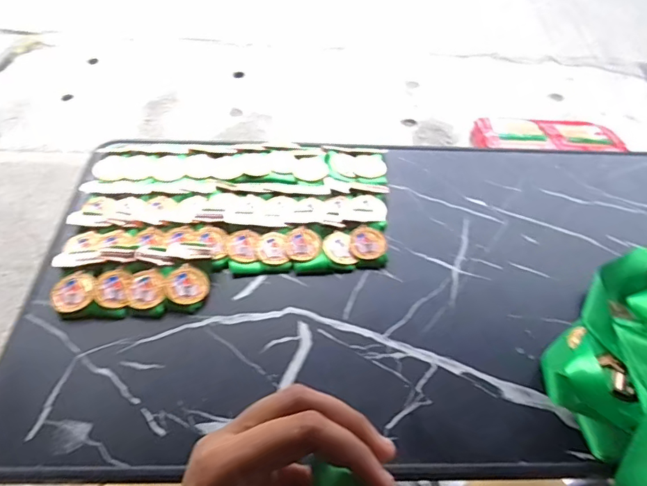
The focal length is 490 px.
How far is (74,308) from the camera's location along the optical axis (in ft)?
1.45

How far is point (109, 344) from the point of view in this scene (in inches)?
16.83

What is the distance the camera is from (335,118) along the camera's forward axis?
2.00m

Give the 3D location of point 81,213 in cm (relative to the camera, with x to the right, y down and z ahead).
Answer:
(-24.8, -3.0, 50.7)

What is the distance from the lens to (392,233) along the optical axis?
528mm

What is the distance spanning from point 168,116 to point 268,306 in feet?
5.24

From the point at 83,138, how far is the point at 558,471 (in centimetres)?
181.0

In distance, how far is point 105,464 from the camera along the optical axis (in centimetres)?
36.4

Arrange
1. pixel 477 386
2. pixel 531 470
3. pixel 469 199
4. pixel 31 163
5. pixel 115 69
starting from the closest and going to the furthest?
pixel 531 470
pixel 477 386
pixel 469 199
pixel 31 163
pixel 115 69

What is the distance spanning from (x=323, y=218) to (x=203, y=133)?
1.45 m

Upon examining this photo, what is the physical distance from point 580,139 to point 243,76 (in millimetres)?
1409

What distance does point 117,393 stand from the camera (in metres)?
0.40

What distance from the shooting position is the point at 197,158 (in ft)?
1.91

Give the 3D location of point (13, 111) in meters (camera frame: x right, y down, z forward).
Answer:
(-1.168, -0.494, 1.859)

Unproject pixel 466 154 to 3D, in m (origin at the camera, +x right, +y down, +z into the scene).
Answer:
(0.182, -0.113, 0.630)

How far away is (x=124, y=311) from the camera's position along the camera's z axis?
17.51 inches

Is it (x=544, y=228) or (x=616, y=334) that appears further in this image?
(x=544, y=228)

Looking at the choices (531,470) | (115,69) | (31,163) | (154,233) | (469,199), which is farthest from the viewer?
(115,69)

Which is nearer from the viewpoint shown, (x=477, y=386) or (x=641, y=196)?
(x=477, y=386)

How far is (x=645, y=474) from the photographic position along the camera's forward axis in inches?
14.51

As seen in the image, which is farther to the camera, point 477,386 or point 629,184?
point 629,184

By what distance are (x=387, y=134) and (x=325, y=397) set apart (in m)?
1.77

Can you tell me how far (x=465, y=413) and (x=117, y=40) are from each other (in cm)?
232.2
